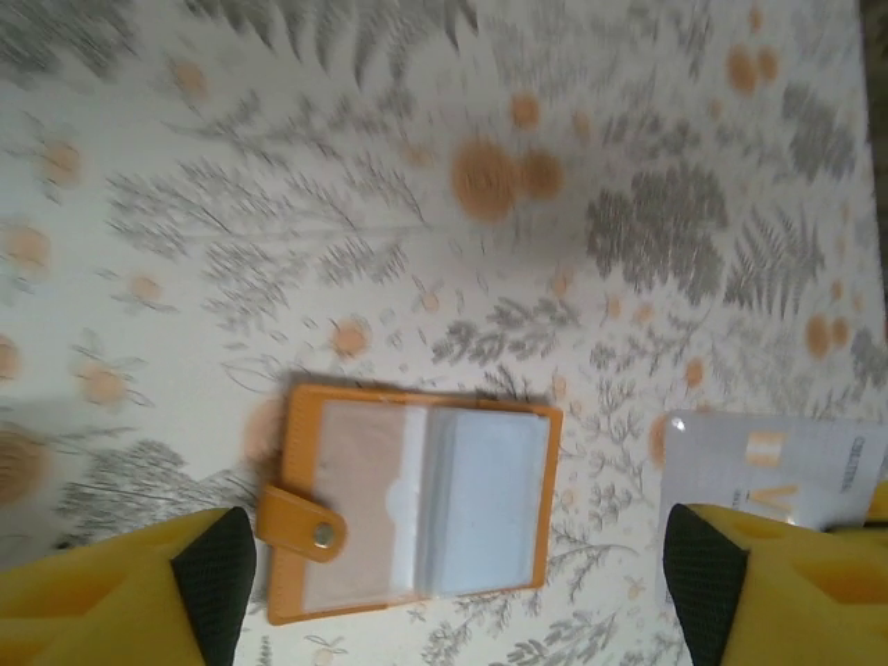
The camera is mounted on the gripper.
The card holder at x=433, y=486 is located 18.5 centimeters from the end effector's fingertips.
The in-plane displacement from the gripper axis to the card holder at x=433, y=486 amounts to 1.0 centimeters to the left and 11.7 centimeters down.
